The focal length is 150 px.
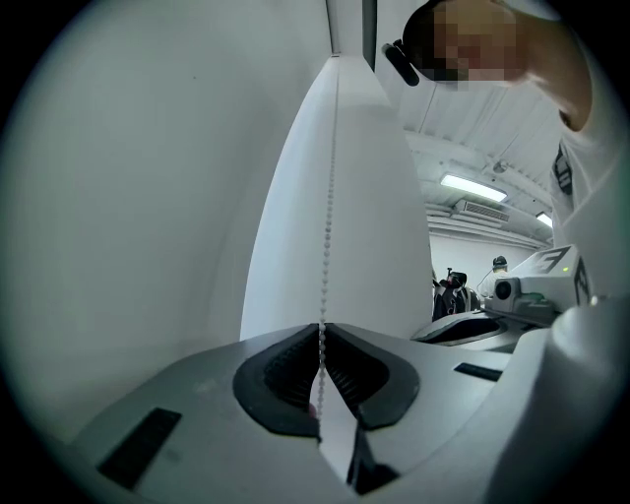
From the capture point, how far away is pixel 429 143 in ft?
3.83

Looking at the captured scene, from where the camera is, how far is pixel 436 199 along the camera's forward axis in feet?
6.77

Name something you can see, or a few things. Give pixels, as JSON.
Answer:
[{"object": "bead chain", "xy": [329, 196]}]

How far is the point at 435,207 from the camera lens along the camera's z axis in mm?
2181

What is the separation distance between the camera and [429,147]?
1192 millimetres

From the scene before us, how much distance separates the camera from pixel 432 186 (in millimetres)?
1834

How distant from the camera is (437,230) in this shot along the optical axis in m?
2.38

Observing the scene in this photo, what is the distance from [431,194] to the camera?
199.1 cm
